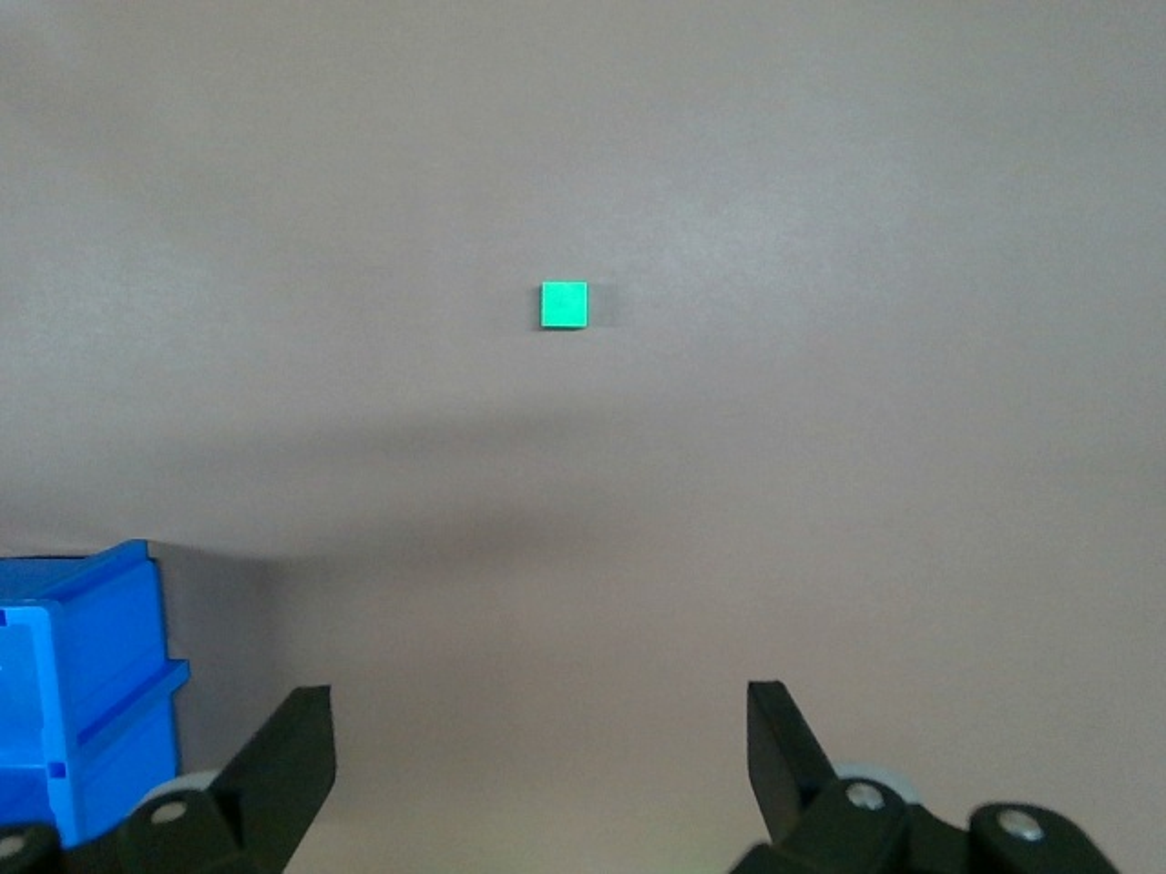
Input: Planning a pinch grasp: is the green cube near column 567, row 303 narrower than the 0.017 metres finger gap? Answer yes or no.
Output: no
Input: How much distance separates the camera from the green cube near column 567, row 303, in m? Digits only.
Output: 0.561
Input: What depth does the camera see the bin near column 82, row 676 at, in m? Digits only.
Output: 0.539
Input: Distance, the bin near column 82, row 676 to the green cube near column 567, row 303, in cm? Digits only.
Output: 47.5
